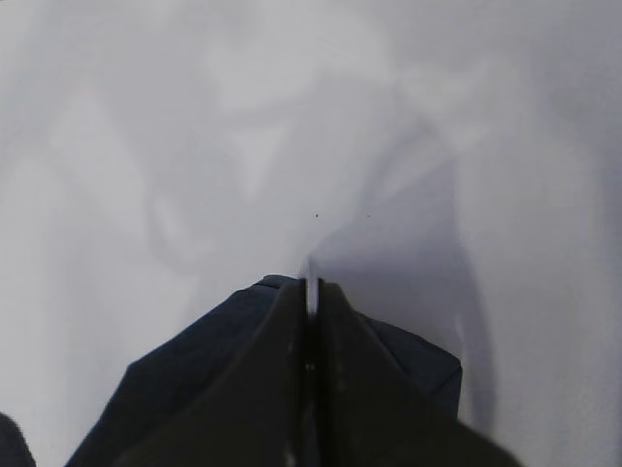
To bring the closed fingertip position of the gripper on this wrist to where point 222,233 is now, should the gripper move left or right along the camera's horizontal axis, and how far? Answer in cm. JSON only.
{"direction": "left", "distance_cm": 6.7}

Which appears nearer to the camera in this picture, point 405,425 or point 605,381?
point 405,425

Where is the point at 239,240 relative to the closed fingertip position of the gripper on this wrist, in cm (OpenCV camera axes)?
(-5.3, -0.7, 22.8)

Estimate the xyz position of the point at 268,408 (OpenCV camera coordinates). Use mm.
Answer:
(-6, 27, 68)

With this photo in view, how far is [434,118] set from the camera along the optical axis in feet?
1.001

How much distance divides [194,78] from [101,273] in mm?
178

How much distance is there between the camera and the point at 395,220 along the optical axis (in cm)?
30.5

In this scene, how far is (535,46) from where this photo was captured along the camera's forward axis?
0.288m

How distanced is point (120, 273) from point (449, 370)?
263 mm

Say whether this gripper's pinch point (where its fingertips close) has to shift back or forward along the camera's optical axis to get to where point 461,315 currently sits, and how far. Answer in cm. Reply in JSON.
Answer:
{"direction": "forward", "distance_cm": 16.0}

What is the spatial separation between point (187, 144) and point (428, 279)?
0.216 meters

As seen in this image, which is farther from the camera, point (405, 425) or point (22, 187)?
point (22, 187)

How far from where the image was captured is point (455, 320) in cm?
28.2

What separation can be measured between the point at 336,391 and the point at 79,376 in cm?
38.2

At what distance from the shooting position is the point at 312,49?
1.145ft

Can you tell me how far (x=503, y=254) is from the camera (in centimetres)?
27.7

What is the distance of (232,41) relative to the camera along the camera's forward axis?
379 millimetres

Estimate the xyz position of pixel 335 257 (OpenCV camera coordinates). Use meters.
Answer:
(0.015, 0.028, 0.318)

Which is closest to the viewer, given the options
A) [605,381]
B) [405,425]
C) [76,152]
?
[405,425]

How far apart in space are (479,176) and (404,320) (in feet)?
0.323

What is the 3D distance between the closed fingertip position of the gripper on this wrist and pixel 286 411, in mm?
53

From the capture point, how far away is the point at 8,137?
18.57 inches

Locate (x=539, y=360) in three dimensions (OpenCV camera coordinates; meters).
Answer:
(0.124, 0.079, 0.262)

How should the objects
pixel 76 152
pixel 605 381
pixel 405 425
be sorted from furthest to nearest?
1. pixel 76 152
2. pixel 605 381
3. pixel 405 425

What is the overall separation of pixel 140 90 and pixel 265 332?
1.214 feet

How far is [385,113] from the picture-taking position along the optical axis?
1.046 ft
